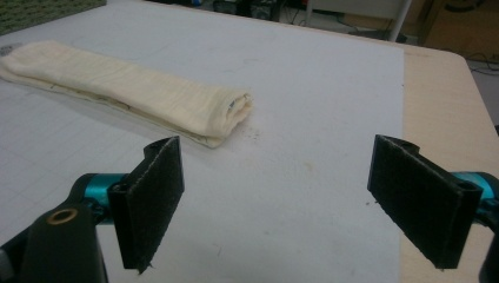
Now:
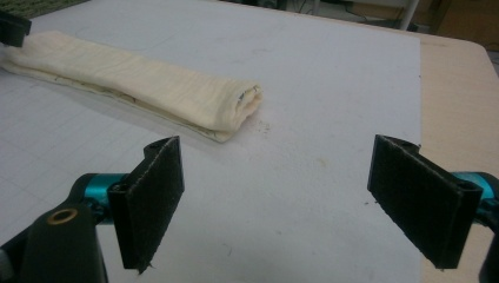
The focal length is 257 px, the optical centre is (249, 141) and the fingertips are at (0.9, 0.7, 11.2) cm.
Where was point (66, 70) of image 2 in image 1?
[62, 78]
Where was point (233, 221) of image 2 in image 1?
[223, 222]
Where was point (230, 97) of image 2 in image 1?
[221, 104]
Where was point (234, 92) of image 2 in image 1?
[225, 100]
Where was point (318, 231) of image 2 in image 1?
[303, 231]
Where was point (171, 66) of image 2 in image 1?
[165, 75]
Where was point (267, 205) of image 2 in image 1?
[256, 207]
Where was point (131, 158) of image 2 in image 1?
[125, 163]
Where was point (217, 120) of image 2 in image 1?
[209, 126]
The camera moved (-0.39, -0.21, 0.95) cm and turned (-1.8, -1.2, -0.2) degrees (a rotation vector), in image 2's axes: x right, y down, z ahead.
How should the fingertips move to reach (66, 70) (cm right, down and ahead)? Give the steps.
Match in image 1: (62, 78)
Lens distortion: small
With the camera's turn undone = (62, 78) rotated by (1.8, 1.2, 0.2) degrees = (69, 70)
Disparity in x = 69 - 66 = 3 px, too small to triangulate
Estimated depth ≈ 26.6 cm
Right of the camera ≈ -19.2 cm
Down from the camera ≈ -7.4 cm
From the fingertips = (right, down, depth) - fingertips = (-19.2, -7.4, 26.6) - (0.9, 0.7, 11.2) = (-20.1, -8.1, 15.4) cm
Would the fingertips close on that exact spot? no
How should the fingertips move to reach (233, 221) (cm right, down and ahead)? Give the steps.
Match in image 1: (223, 222)
Lens distortion: small
With the camera's turn undone = (223, 222) rotated by (1.8, 1.2, 0.2) degrees = (228, 213)
Disparity in y = 213 - 221 = -8 px, too small to triangulate
Estimated depth ≈ 16.6 cm
Right of the camera = (x - centre x) · depth / focal length = (233 - 249) · 16.6 / 257 = -1.0 cm
Down from the camera = (y - centre y) · depth / focal length = (221 - 141) · 16.6 / 257 = 5.2 cm
From the fingertips = (right, down, depth) - fingertips = (-1.0, 5.2, 16.6) - (0.9, 0.7, 11.2) = (-1.9, 4.5, 5.4) cm
Would the fingertips close on that exact spot? no
